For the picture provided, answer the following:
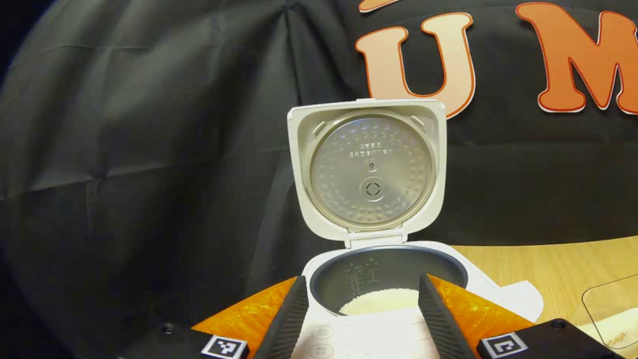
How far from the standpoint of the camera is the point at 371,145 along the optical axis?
35.7cm

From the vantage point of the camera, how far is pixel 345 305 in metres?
0.364

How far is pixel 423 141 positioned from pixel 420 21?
405 millimetres

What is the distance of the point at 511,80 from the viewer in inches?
14.32

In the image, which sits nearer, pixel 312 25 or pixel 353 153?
pixel 353 153

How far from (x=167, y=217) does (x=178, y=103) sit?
0.327 meters

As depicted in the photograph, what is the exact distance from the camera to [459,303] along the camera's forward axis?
0.318 feet

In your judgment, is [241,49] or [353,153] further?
[241,49]

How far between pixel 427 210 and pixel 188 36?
2.682ft

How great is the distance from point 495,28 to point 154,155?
85.2 cm

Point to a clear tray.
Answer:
[631,305]

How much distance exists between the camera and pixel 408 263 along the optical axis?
0.368 metres

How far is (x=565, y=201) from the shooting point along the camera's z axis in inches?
14.16

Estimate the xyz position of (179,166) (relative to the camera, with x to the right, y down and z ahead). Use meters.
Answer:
(-0.361, -0.036, 0.576)

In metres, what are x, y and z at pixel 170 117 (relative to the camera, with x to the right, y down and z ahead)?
(-0.387, -0.173, 0.550)

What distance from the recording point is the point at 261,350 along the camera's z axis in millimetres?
72

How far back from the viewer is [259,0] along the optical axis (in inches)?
29.73

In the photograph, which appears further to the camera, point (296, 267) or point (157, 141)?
point (296, 267)
